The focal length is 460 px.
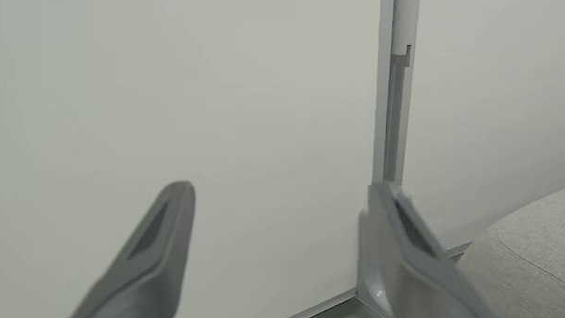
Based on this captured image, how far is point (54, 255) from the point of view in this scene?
53.7 centimetres

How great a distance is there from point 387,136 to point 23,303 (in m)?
0.57

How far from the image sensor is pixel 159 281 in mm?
81

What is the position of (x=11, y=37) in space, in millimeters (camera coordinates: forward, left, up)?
(452, 266, 120)

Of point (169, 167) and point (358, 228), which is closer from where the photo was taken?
point (169, 167)

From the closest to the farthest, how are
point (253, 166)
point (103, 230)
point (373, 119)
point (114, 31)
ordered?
point (114, 31) → point (103, 230) → point (253, 166) → point (373, 119)

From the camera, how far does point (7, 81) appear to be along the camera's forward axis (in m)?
0.46

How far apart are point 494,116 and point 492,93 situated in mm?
50

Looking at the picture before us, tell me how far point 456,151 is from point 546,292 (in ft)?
1.48

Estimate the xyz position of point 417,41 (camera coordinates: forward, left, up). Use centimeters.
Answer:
(71.9, -21.6, 18.7)

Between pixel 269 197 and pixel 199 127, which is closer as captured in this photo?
pixel 199 127

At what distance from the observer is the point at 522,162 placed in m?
0.98

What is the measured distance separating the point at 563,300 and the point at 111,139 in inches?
19.73

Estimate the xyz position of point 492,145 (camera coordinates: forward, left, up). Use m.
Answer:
(0.907, -0.425, 0.028)

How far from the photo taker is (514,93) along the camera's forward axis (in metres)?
0.89

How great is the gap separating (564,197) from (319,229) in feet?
1.15

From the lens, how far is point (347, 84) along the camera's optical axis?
67.6 cm

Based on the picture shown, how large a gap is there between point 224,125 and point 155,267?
0.52m

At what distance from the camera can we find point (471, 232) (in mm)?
969

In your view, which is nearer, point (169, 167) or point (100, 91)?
point (100, 91)

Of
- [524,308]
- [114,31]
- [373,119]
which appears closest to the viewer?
[524,308]

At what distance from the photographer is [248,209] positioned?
2.152 feet

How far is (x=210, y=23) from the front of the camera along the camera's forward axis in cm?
54.6
